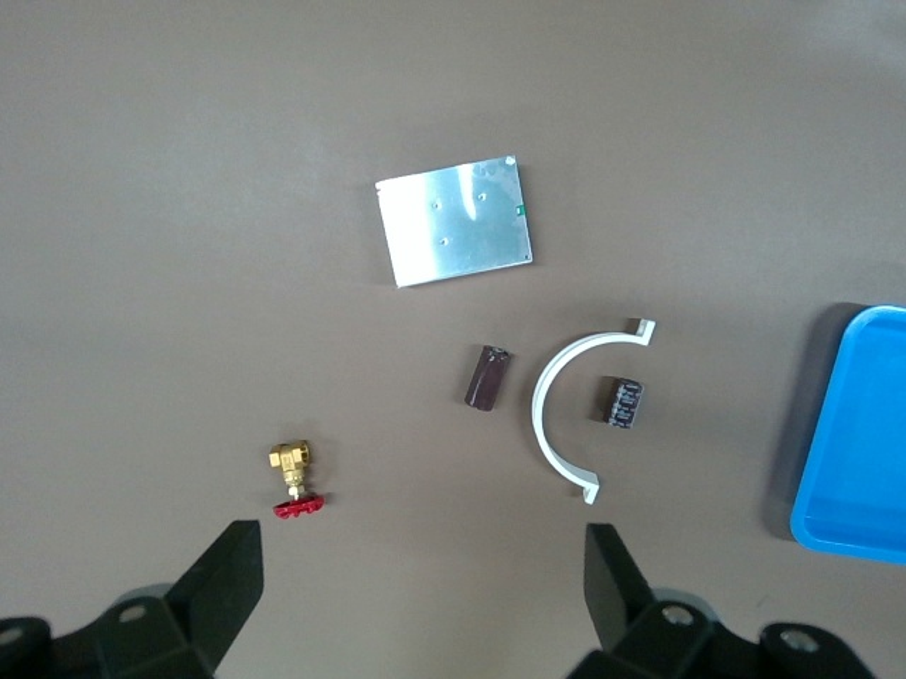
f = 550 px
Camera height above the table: 0.560 metres
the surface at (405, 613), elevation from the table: 0.000 metres
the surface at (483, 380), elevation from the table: 0.024 metres
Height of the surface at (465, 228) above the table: 0.038 metres
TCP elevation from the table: 0.408 metres
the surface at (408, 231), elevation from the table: 0.039 metres
